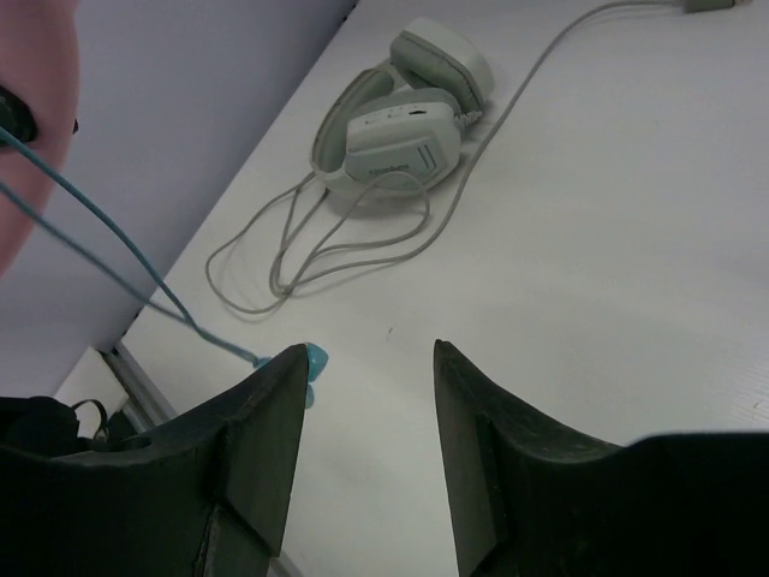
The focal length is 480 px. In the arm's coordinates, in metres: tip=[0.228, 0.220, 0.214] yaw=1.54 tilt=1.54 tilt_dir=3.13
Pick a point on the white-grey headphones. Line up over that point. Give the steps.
White-grey headphones: pixel (377, 131)
Where the gripper would land: (556, 493)
Offset right in the image ~ -0.056 m
Offset up in the image ~ 0.276 m
Image right, in the arm's axes = (cos(yaw), sin(yaw)) = (cos(1.54), sin(1.54)) = (0.031, 1.000)
Image up, in the arm's axes = (-sin(yaw), cos(yaw)) = (-1.000, 0.031)
Move = offset right * image right + offset up * image up = -0.056 * (0.031, 1.000) + 0.276 * (-1.000, 0.031) = (-0.278, -0.047) m
Goal = tip + move = (0.228, 0.220) + (-0.278, -0.047) = (-0.050, 0.173) m
Length of the move = sqrt((-0.278)**2 + (-0.047)**2) = 0.282 m
Already lined up (within 0.02 m)? 0.282 >= 0.02, so no
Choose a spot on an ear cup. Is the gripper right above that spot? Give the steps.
Ear cup: pixel (423, 65)
Where the gripper would land: (556, 493)
Offset right in the image ~ -0.008 m
Offset up in the image ~ 0.341 m
Image right, in the arm's axes = (cos(yaw), sin(yaw)) = (cos(1.54), sin(1.54)) = (0.031, 1.000)
Image up, in the arm's axes = (-sin(yaw), cos(yaw)) = (-1.000, 0.031)
Move = offset right * image right + offset up * image up = -0.008 * (0.031, 1.000) + 0.341 * (-1.000, 0.031) = (-0.341, 0.003) m
Goal = tip + move = (0.228, 0.220) + (-0.341, 0.003) = (-0.113, 0.223) m
Length of the move = sqrt((-0.341)**2 + 0.003**2) = 0.341 m
Lined up (within 0.02 m)? 0.341 >= 0.02, so no
